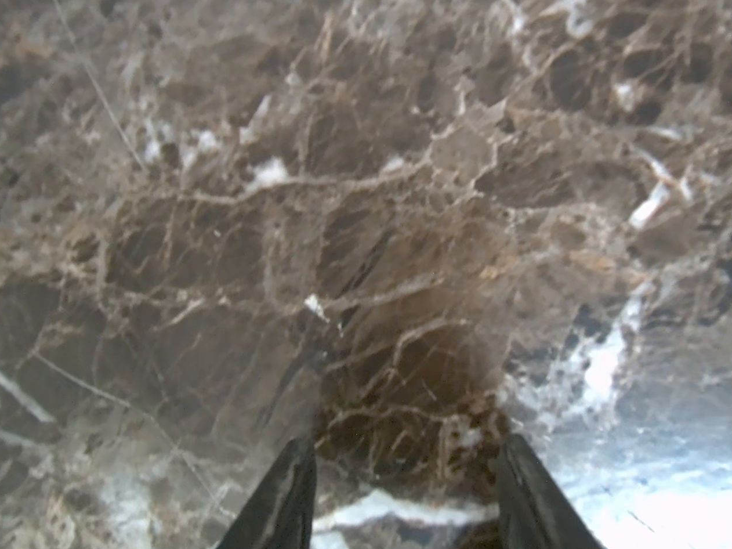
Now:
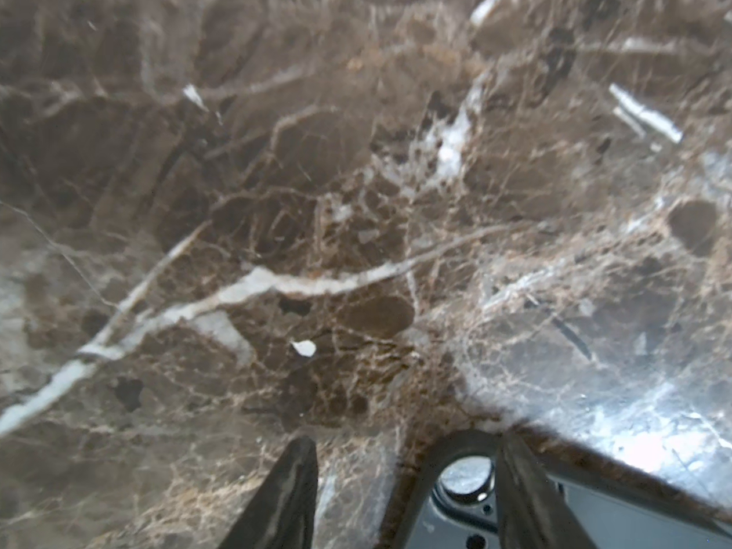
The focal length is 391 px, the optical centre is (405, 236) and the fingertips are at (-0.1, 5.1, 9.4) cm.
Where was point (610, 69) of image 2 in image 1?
out of view
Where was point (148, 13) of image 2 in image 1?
[271, 219]
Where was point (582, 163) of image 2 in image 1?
out of view
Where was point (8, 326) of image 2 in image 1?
[136, 526]
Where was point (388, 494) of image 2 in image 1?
out of view
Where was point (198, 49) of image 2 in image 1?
[320, 256]
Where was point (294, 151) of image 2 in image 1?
[419, 368]
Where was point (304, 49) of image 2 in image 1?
[433, 257]
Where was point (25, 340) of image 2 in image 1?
[149, 541]
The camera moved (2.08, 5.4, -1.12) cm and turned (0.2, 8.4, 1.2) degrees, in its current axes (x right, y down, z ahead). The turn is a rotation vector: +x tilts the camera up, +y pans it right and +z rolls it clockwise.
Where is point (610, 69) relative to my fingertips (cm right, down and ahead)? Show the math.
In image 1: out of view, so can't triangulate
Estimated depth: about 11.5 cm
Right of the camera: about 6.0 cm
Down from the camera: about -4.6 cm
Offset = (right, down, depth) - fingertips = (6.0, -4.6, 11.5) - (-0.1, 5.1, 9.4) = (6.1, -9.7, 2.1) cm
Would the fingertips close on that exact spot? no
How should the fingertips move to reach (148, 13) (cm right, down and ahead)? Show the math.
In image 1: (271, 219)
Lens distortion: small
Corrected for the turn = (271, 219) rotated by (-0.2, -8.4, -1.2) degrees = (203, 223)
Shift in y = 223 - 13 = 210 px
Pixels from centre = 223 - 236 = -13 px
Depth = (focal length * move down - pixels from centre * move ahead) / shift = (391 * 5.4 - (-13) * (-1.12)) / 210 = (2111.4 - 14.56) / 210 = 2096.84 / 210 = 10.0 cm
Right of the camera: about -6.6 cm
Down from the camera: about -5.3 cm
Offset = (right, down, depth) - fingertips = (-6.6, -5.3, 10.0) - (-0.1, 5.1, 9.4) = (-6.5, -10.4, 0.6) cm
Would the fingertips close on that exact spot? no
